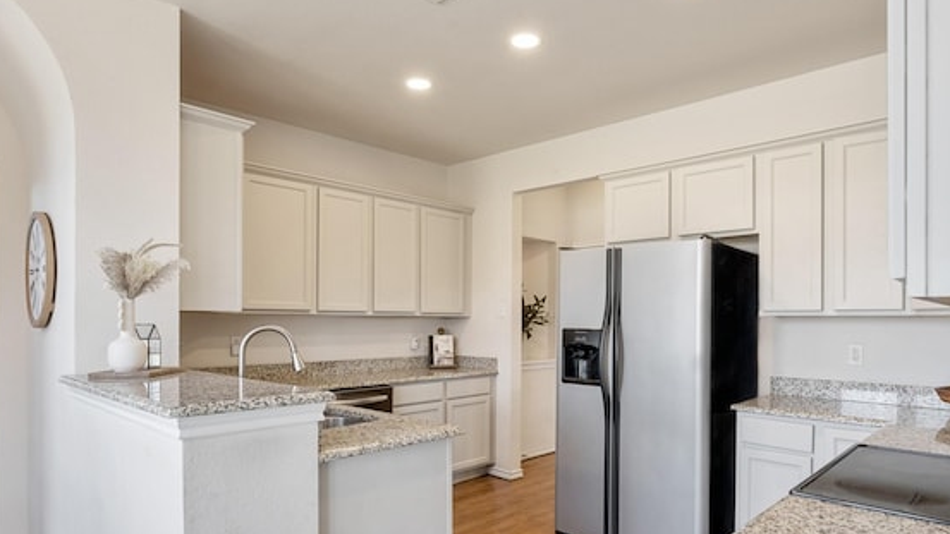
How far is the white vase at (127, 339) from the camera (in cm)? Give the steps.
Endpoints: (127, 298), (127, 373)
True size ≈ 26.4 cm
Size in pixels = 373 - 298 = 75 px
Focal length ≈ 590 px
Distance = focal length × true size / size in pixels = 590 × 26.4 / 75 = 207.7 cm
